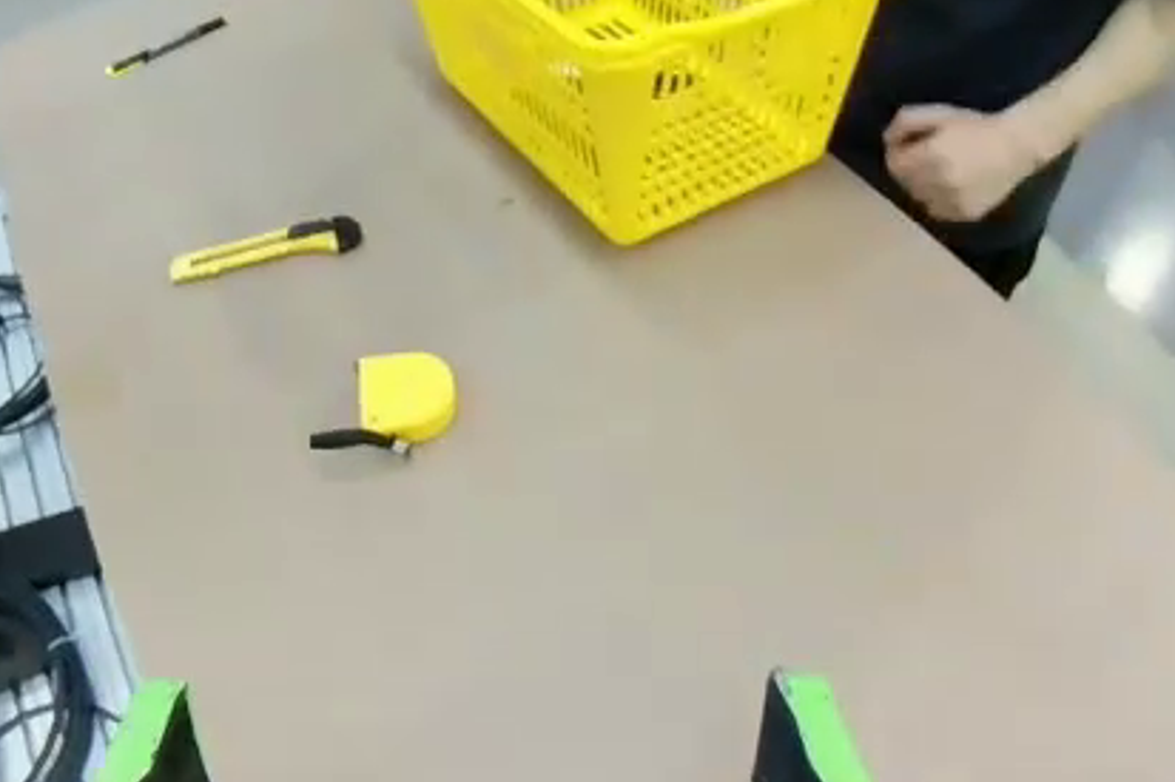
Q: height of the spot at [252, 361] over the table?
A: Around 0.0 centimeters.
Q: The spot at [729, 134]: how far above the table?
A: Around 8.3 centimeters.
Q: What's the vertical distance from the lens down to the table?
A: Around 49.7 centimeters.
